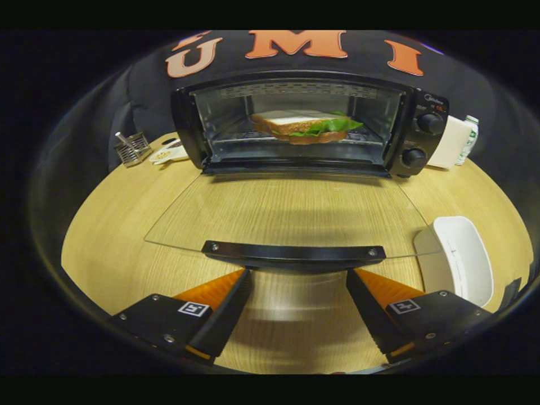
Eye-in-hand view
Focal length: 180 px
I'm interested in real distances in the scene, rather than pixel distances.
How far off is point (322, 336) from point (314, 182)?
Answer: 23.3 centimetres
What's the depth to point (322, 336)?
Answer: 11.0 centimetres
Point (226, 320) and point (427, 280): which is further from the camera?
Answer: Point (427, 280)
